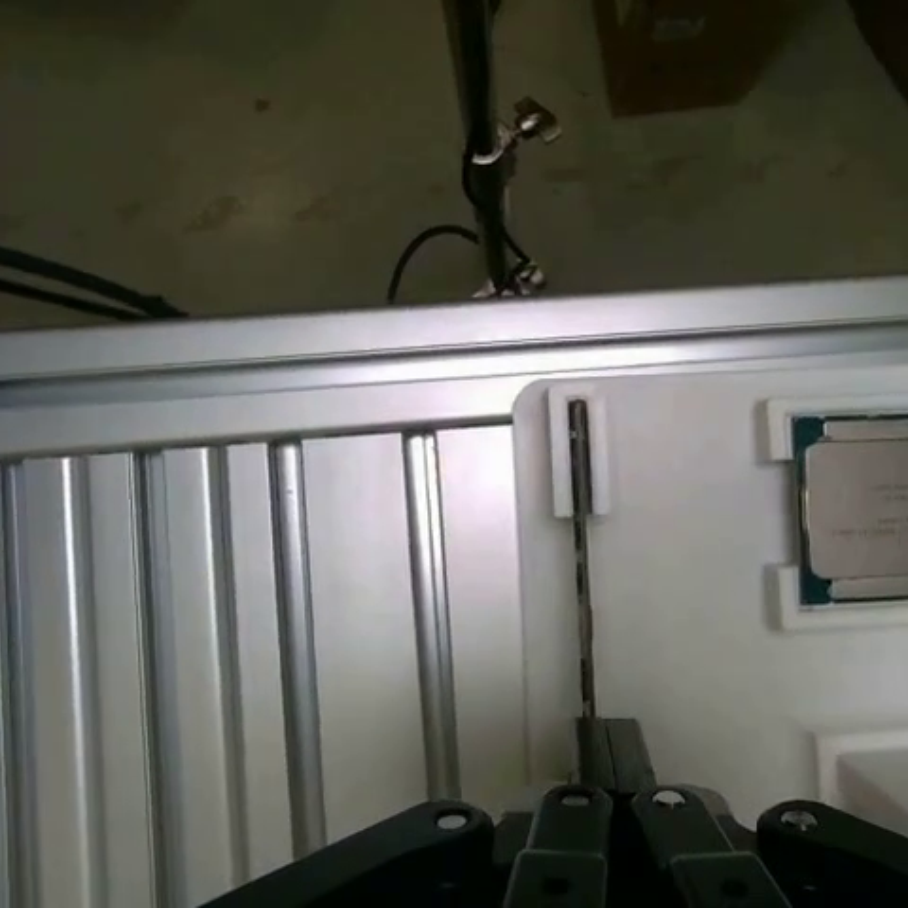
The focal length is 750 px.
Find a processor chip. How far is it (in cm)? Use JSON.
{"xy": [874, 473], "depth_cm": 20.3}
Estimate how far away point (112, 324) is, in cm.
21.7
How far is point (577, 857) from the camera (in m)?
0.090
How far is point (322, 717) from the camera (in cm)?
21.3
